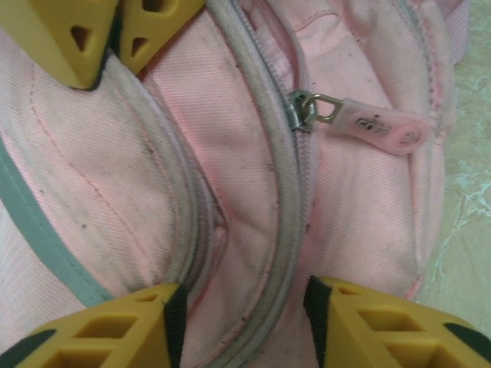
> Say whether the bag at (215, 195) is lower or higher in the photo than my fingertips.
In the photo, the bag at (215, 195) appears higher than the fingertips.
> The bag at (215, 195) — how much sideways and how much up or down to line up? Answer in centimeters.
To center the bag at (215, 195) on the tool axis, the gripper moves 0.9 centimetres left and 2.6 centimetres up.
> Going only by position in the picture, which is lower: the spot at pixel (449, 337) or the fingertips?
The spot at pixel (449, 337) is lower in the picture.
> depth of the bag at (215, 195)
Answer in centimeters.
The bag at (215, 195) lies at roughly 9.6 centimetres from the camera.
